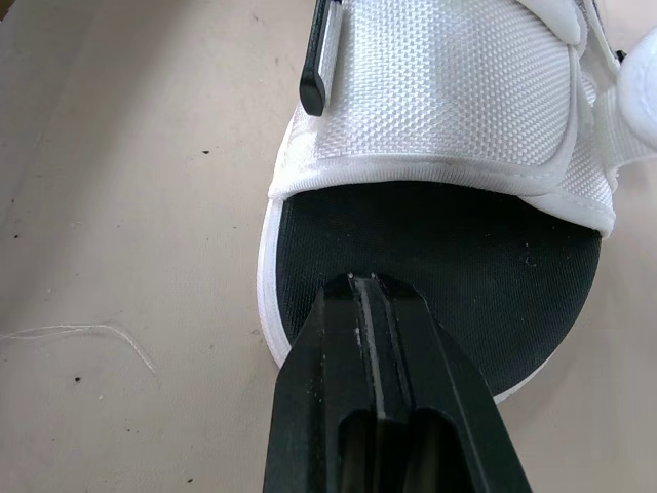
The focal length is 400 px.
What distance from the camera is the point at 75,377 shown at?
9.7cm

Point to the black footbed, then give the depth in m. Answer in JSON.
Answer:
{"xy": [441, 257], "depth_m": 0.104}

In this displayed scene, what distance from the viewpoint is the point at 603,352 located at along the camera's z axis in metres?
0.122

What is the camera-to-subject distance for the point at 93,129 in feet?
0.396

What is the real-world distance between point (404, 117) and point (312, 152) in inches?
0.86

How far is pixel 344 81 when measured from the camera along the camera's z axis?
91 mm

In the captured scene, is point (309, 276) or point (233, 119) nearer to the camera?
point (309, 276)

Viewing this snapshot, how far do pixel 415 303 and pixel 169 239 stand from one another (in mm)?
73

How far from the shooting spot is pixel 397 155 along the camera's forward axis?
0.086 meters

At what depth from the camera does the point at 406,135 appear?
87 millimetres

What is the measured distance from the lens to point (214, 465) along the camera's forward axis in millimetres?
95

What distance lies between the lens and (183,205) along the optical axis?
117 mm

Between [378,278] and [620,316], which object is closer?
[378,278]

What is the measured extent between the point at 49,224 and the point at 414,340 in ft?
0.334

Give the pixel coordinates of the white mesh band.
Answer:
[452, 92]

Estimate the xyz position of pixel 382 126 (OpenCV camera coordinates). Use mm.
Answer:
(13, -26, 87)

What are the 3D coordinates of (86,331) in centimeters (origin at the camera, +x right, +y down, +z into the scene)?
(-6.0, 2.2, 10.1)

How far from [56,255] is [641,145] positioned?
0.164 meters

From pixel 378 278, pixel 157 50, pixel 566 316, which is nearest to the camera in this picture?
pixel 378 278
